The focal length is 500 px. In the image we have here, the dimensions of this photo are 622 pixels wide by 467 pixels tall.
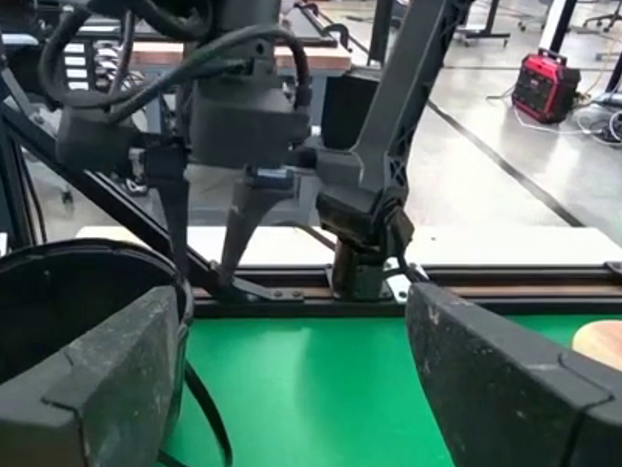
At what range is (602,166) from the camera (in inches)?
126.89

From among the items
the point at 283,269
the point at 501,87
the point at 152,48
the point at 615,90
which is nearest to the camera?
the point at 283,269

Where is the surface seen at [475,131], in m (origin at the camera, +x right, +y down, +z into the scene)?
(1.087, -0.690, 3.556)

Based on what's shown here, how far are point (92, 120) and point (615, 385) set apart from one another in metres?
0.261

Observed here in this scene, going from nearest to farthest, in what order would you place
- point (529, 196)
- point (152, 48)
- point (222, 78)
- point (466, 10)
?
point (222, 78) → point (466, 10) → point (152, 48) → point (529, 196)

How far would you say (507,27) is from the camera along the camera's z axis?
213.60 inches

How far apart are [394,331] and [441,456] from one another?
0.479ft

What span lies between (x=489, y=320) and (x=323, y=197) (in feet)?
1.395

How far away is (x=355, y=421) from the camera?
0.444 meters

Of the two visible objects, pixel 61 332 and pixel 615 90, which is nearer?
pixel 61 332

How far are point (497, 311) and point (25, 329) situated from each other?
1.580 feet

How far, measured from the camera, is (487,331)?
8.9 centimetres

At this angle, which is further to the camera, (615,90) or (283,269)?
(615,90)

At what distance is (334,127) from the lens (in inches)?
80.19

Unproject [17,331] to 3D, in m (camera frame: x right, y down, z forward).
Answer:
(-0.236, 0.079, 0.379)

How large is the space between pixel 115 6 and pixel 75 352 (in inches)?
8.33

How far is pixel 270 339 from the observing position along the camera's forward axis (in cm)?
51.5

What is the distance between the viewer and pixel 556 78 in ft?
11.753

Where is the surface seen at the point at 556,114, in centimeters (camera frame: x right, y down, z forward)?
(167.5, -82.9, 372.6)

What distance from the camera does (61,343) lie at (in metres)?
0.399

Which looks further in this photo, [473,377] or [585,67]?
[585,67]

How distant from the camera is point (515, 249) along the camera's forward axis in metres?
0.694

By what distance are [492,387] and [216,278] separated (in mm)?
454
